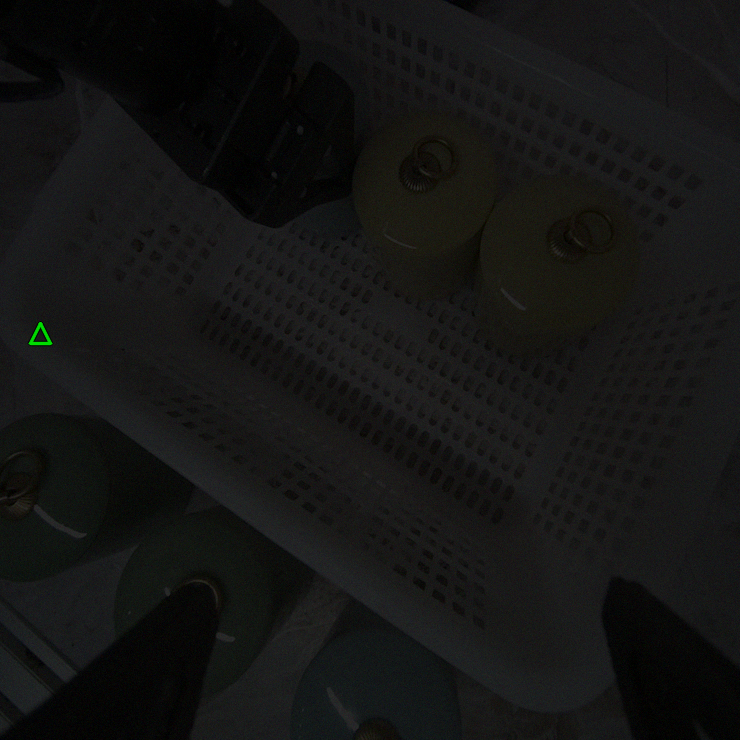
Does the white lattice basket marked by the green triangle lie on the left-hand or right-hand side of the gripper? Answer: left
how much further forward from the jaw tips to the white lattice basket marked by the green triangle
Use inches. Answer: 5.0 inches
